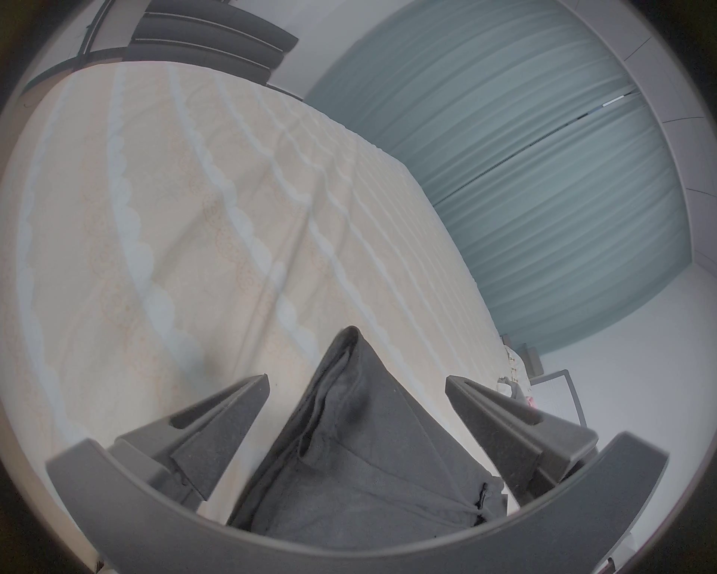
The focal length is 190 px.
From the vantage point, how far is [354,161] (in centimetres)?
39.5

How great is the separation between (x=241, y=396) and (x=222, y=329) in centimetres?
4.8

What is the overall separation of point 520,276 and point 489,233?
0.443 m

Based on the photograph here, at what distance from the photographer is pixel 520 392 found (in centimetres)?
51.0

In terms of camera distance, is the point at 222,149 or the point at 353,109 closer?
the point at 222,149

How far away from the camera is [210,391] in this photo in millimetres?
78

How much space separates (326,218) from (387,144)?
162.4cm

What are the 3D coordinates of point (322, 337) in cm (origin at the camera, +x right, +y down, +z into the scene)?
(-2.8, 4.0, 15.1)

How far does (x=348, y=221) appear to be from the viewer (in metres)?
0.255

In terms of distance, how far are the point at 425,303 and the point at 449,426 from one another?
0.205 metres

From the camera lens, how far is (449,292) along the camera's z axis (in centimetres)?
49.6

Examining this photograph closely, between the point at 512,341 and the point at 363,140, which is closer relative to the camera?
the point at 363,140

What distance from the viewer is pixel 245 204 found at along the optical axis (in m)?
0.141

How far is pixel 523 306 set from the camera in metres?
1.331

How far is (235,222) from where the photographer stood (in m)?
0.129

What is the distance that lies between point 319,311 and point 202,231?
0.107 metres

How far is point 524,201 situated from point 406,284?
4.940 feet

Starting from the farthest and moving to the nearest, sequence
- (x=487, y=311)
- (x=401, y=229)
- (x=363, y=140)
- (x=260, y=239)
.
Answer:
(x=487, y=311) → (x=363, y=140) → (x=401, y=229) → (x=260, y=239)

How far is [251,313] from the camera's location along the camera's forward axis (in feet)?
0.376

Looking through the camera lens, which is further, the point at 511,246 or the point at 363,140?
the point at 511,246

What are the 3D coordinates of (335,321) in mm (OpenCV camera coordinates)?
(-19, 31, 169)

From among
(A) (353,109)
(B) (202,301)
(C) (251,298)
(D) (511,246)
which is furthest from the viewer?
(A) (353,109)

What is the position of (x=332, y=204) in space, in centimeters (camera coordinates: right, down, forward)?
(-3.3, -10.9, 24.3)
